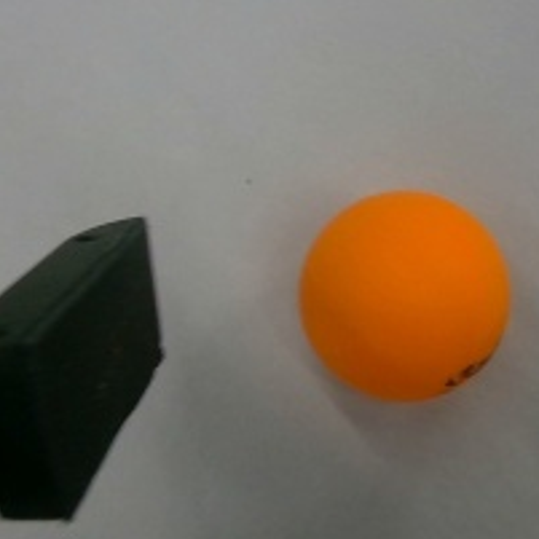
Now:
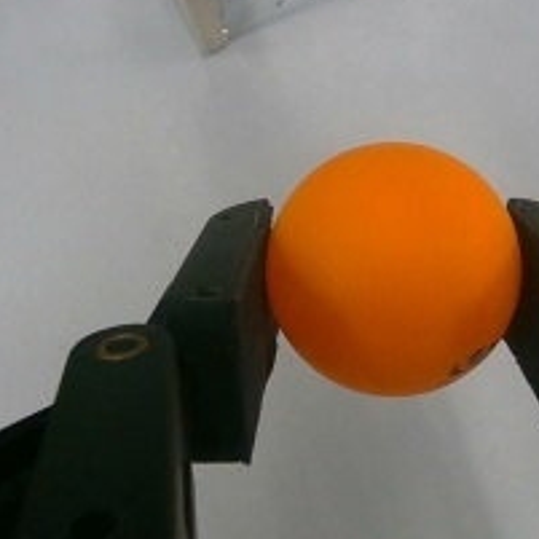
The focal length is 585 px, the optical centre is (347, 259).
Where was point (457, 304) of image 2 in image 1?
moved
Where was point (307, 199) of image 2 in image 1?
moved
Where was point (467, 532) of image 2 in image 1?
[86, 14]
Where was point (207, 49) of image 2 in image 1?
out of view
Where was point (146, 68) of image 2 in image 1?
out of view
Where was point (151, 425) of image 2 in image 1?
on the gripper
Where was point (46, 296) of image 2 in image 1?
out of view
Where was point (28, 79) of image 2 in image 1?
out of view
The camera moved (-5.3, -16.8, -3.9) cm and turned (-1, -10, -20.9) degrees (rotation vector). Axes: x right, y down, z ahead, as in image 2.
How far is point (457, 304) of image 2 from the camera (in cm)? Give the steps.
In image 1: it moved, so can't triangulate
Estimated depth ~ 8.8 cm
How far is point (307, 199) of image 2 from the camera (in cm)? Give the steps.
In image 1: it moved, so can't triangulate
Estimated depth ~ 9.6 cm
